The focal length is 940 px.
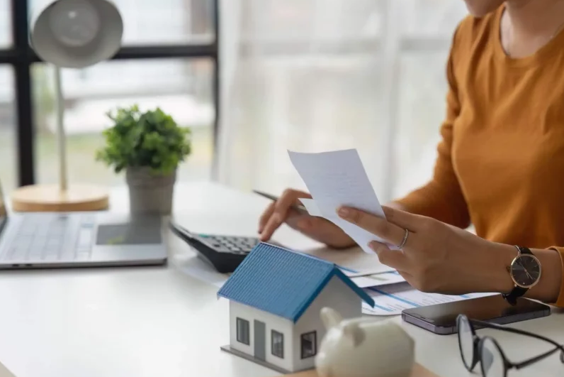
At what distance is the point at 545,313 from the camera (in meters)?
1.20

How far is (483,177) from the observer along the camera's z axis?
1608 millimetres

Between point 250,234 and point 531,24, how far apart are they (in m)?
0.61

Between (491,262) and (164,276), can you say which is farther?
(164,276)

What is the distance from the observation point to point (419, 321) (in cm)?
115

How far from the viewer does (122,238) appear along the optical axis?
65.0 inches

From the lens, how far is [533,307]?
120 cm

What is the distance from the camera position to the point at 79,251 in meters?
1.55

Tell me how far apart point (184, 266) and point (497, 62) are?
64 centimetres

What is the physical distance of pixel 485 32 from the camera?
1.70 metres

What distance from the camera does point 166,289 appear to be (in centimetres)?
136

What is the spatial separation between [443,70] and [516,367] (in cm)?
228

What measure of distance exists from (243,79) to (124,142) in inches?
46.2

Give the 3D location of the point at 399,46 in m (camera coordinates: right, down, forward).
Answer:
(0.38, -0.46, 3.08)

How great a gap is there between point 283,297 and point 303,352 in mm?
62

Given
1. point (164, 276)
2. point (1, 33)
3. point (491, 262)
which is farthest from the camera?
point (1, 33)

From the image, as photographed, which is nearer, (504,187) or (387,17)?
(504,187)

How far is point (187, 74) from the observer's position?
316 centimetres

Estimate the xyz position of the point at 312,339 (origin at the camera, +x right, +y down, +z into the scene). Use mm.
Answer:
(32, 158, 988)

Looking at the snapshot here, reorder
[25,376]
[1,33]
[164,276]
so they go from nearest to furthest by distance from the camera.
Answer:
1. [25,376]
2. [164,276]
3. [1,33]

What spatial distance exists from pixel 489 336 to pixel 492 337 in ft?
0.08

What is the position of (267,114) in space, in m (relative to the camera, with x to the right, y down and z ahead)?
(-0.05, -0.23, 2.97)

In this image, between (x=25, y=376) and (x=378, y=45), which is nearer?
(x=25, y=376)
